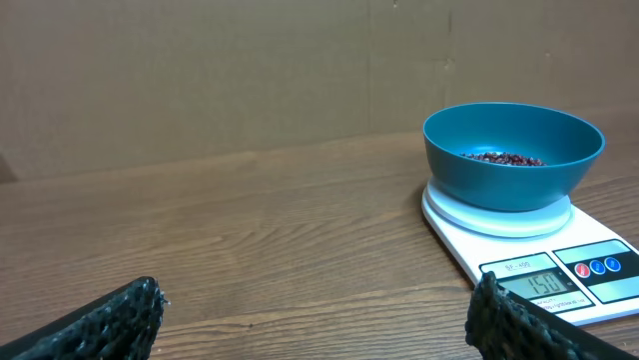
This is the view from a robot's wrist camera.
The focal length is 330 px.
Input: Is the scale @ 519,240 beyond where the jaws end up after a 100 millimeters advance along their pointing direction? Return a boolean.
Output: true
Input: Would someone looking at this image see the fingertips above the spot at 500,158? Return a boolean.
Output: false
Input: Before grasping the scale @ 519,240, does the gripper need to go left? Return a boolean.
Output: false
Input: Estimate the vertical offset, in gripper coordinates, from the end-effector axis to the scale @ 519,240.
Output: down 115 millimeters
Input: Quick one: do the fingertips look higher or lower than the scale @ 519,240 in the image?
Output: lower
